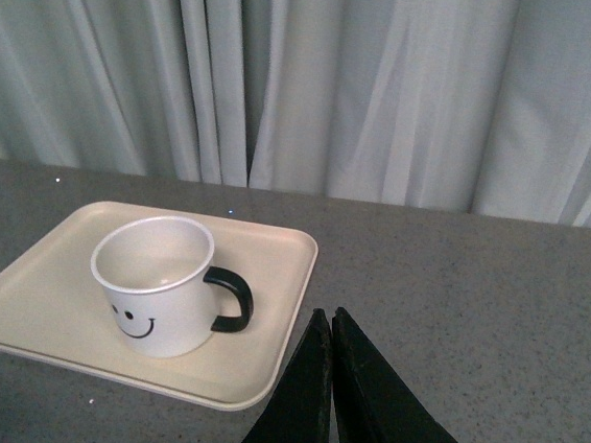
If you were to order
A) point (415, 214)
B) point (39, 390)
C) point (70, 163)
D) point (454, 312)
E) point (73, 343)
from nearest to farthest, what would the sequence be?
point (39, 390), point (73, 343), point (454, 312), point (415, 214), point (70, 163)

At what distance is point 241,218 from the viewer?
53.0 cm

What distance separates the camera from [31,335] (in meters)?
0.370

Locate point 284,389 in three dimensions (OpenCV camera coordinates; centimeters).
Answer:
(-0.2, 2.9, 7.1)

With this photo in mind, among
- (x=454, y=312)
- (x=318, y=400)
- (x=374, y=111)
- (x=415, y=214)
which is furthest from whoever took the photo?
(x=415, y=214)

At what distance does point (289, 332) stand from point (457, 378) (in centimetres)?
14.3

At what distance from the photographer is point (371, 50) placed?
1.387 ft

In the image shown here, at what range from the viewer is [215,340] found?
1.199 feet

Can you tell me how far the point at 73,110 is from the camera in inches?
23.95

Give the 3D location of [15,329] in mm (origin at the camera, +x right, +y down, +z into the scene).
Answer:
(-257, 99, 377)

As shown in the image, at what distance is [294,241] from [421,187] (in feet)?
0.590

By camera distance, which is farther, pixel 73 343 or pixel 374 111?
pixel 374 111

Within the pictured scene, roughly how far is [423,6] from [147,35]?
32.0cm

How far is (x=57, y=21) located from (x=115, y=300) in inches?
16.48

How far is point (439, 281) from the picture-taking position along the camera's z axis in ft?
1.406

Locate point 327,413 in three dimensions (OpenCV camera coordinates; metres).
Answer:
(0.005, 0.031, 0.066)

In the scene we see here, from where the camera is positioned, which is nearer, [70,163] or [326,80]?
[326,80]

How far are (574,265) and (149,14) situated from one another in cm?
54.8

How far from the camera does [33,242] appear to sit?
19.41 inches

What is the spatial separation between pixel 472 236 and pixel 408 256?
9.2 cm

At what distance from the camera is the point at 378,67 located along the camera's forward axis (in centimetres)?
42.6

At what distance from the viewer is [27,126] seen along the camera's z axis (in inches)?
24.51

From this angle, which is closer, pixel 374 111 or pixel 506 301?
pixel 506 301
